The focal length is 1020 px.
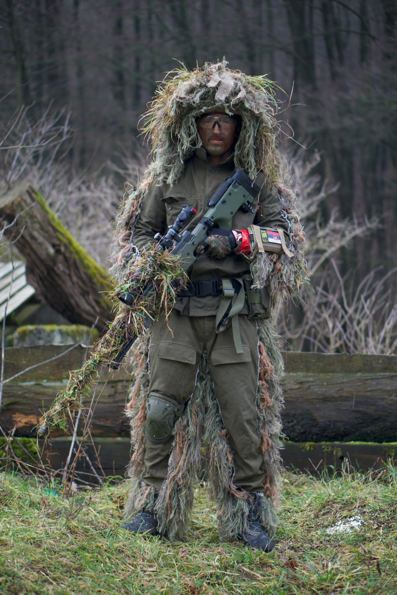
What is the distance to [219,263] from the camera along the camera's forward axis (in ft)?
20.6

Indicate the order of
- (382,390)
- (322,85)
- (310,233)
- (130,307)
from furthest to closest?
(322,85)
(310,233)
(382,390)
(130,307)

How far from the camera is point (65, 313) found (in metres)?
13.4

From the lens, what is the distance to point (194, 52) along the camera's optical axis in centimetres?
2478

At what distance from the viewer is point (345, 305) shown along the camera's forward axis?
12.5 m

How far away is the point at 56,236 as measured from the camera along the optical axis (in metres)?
11.6

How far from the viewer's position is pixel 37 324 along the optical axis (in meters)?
16.7

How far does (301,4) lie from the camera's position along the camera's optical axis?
2481 cm

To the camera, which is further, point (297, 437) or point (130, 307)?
point (297, 437)

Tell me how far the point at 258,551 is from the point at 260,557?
4.5 inches

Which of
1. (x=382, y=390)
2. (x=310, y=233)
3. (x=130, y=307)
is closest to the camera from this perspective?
(x=130, y=307)

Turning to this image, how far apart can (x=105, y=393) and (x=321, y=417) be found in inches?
70.2

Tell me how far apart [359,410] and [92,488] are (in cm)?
224

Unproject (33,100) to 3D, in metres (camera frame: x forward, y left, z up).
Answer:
(25.14, 4.07, 4.84)

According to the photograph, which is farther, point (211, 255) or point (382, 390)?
point (382, 390)

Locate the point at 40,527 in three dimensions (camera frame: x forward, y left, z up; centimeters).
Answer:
(562, 87, -127)

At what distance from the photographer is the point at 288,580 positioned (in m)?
5.28

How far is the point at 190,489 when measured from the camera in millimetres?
6340

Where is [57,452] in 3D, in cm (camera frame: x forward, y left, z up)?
(833, 115, -126)

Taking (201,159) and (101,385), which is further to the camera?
(101,385)

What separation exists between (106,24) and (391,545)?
23639 mm

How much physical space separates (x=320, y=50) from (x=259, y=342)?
67.1 ft

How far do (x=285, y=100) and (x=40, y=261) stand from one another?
1391cm
